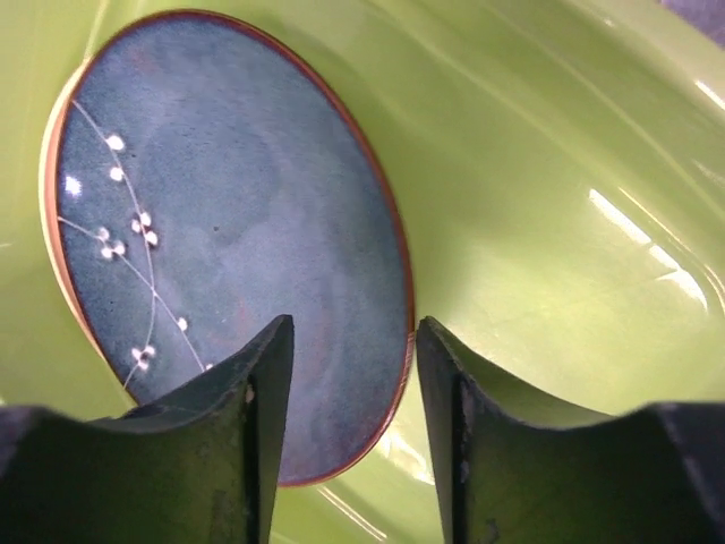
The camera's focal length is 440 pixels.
Please report the distance between the lens and the spot at column 380, row 107. Report lengths in centimetres. Answer in a sentence.
Relative to the camera, the spot at column 380, row 107 sits at a depth of 18.1 centimeters.

The spot at column 493, row 467 is how far from the camera in centimetres? Answer in a sentence.
From where the picture was taken, the spot at column 493, row 467 is about 6.8 centimeters away.

Please report the distance between the lens and the spot at column 246, row 69. Report lengths in centimetres. Answer in a sentence.
Measured from the camera, the spot at column 246, row 69 is 16.1 centimeters away.

Which is nearer in depth, the spot at column 130, row 234 or the spot at column 578, row 458? Answer in a sentence.
The nearer to the camera, of the spot at column 130, row 234 and the spot at column 578, row 458, is the spot at column 578, row 458.

i need the depth for the spot at column 246, row 254
Report lengths in centimetres. Answer in a sentence.
The depth of the spot at column 246, row 254 is 20.3 centimeters.

Camera-to-spot at column 348, row 138 range in centimetres? Answer in a sentence.
Seen from the camera, the spot at column 348, row 138 lies at a depth of 15.4 centimeters.

Next, the distance between the spot at column 130, row 234 and the spot at column 246, row 254. Report lengths in centimetres. Answer in a sentence.
The 3D distance between the spot at column 130, row 234 and the spot at column 246, row 254 comes to 8.0 centimeters.

